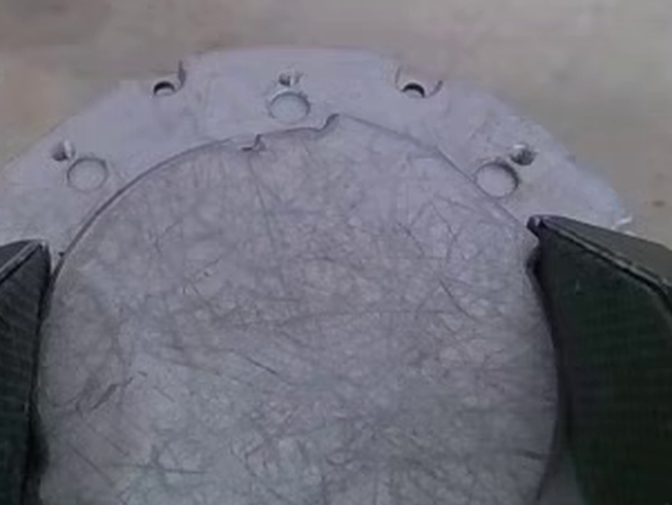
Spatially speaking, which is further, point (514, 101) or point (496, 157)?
point (514, 101)

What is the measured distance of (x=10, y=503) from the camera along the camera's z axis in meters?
0.081

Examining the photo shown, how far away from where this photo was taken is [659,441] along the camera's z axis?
0.256 ft

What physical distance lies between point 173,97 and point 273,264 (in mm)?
27

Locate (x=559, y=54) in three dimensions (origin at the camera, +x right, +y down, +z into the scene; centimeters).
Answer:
(3.6, -3.2, 14.6)

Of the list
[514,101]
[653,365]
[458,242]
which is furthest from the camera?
[514,101]

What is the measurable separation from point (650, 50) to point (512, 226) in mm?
58

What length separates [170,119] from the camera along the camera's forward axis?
0.107m

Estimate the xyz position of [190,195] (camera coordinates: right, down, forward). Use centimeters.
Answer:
(-1.7, -0.7, 10.1)

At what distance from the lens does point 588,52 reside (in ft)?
0.477

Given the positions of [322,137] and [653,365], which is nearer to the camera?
[653,365]

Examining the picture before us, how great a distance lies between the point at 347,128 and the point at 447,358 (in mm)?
30

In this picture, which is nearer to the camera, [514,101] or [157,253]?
[157,253]

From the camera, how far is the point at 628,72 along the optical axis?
0.469 ft

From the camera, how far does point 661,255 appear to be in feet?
0.297

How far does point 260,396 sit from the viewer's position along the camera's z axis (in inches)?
3.66

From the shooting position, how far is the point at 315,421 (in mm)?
93

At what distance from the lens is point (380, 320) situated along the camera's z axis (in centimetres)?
9.7

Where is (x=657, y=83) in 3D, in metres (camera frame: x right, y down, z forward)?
(0.049, -0.026, 0.141)

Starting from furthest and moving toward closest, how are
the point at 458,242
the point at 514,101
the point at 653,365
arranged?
the point at 514,101 > the point at 458,242 > the point at 653,365

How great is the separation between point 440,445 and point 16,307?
46 mm

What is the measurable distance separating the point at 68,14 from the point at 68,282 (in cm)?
8.4

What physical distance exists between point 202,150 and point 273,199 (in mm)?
11
